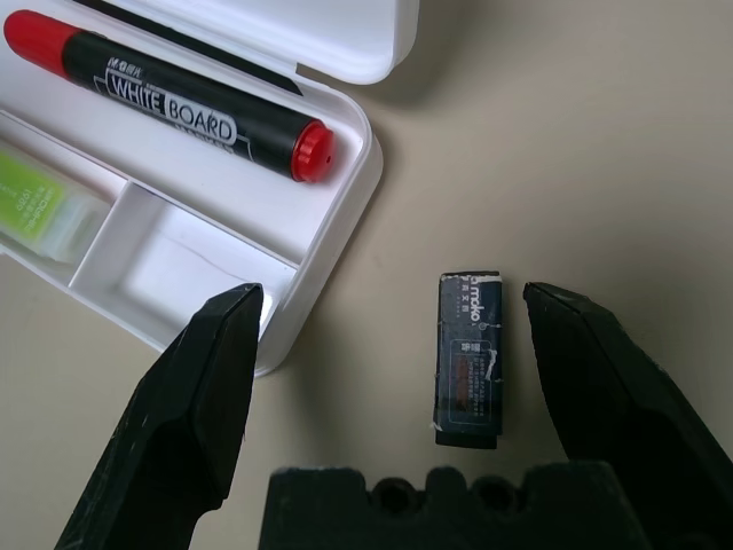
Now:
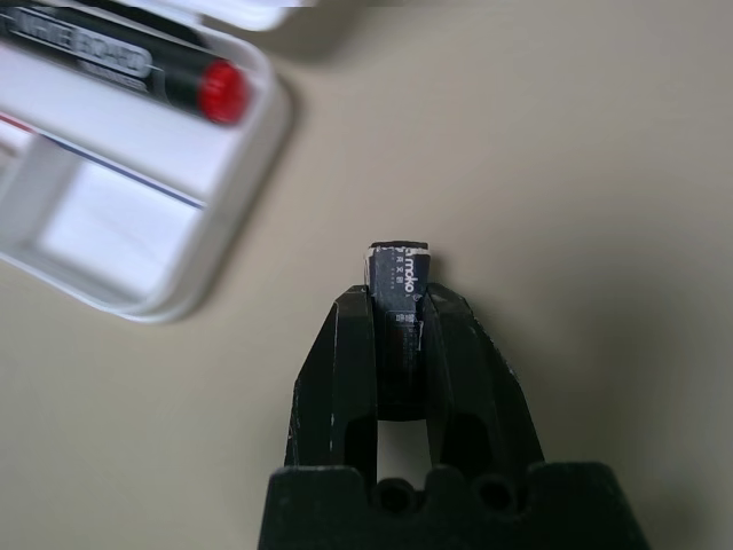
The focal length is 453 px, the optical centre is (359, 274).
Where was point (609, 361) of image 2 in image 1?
out of view
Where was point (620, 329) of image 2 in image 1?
out of view
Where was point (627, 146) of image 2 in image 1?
out of view
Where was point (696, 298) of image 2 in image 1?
out of view
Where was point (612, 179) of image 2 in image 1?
out of view
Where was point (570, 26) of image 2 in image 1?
out of view
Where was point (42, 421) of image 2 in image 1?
hidden
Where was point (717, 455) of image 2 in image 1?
out of view
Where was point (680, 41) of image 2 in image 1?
out of view
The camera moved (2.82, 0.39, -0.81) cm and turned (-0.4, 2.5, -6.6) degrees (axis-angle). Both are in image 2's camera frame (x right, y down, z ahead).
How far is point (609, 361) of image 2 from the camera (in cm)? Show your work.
Same point in image 1: out of view, so can't triangulate
Depth by eye ≈ 12.2 cm
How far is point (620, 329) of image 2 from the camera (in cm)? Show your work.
Same point in image 1: out of view, so can't triangulate
Depth by eye ≈ 12.3 cm
